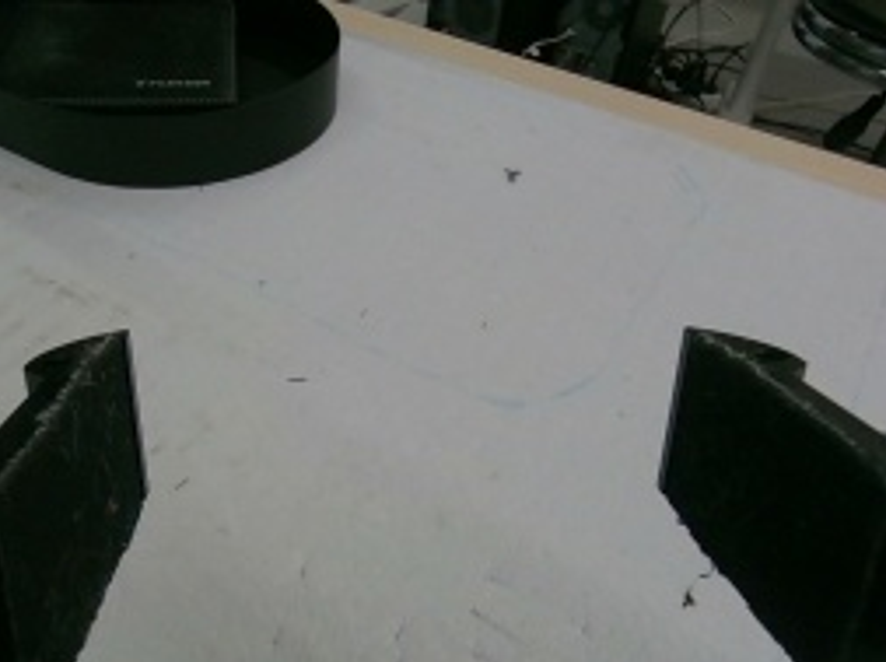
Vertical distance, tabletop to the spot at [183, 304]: 0.0 centimeters.
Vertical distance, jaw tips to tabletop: 7.8 centimeters.
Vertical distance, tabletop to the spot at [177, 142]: 1.9 centimeters.
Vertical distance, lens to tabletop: 16.5 centimeters.
